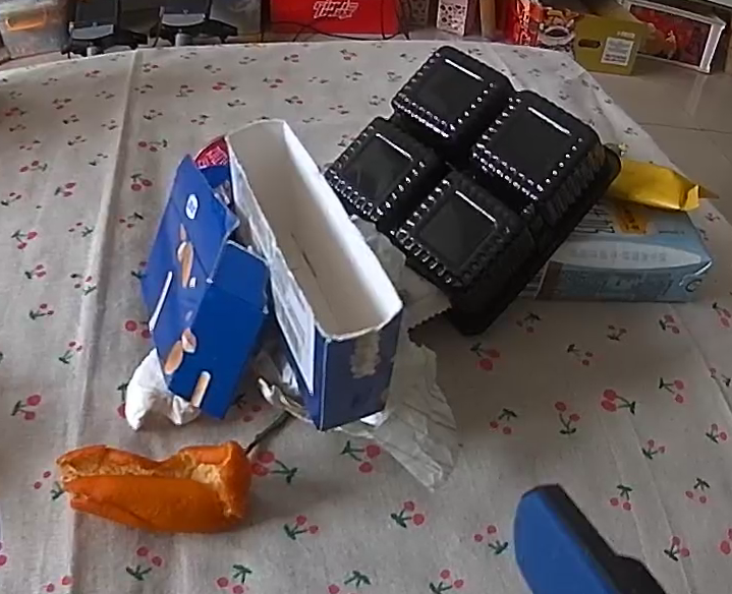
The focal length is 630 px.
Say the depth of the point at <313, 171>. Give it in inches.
7.7
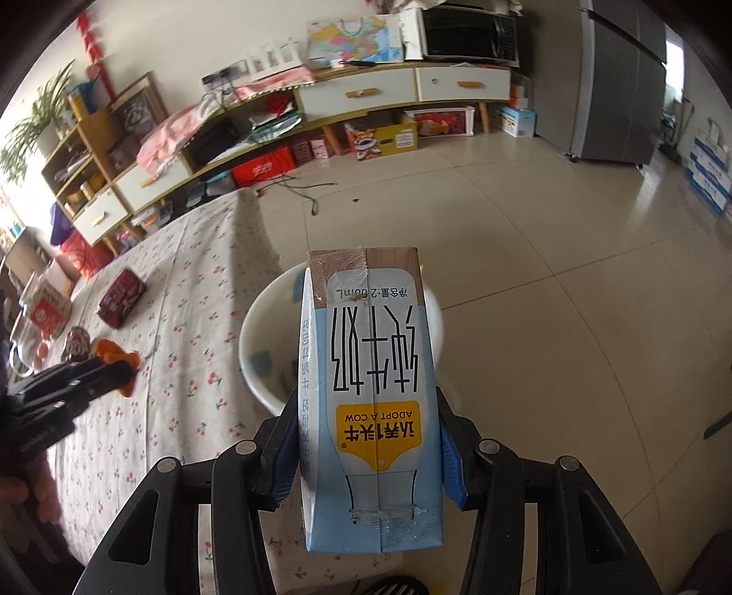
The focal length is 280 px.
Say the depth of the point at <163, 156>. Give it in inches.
31.0
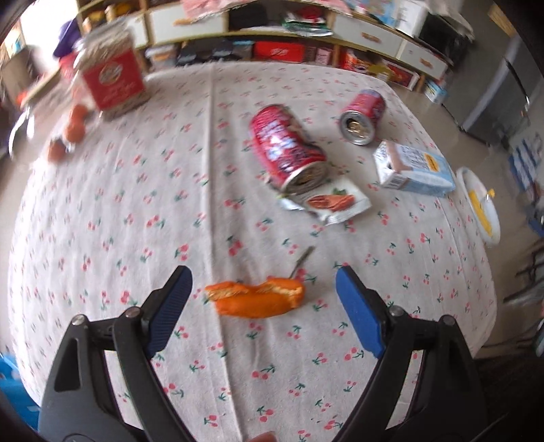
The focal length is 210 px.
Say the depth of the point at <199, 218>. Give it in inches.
7.1
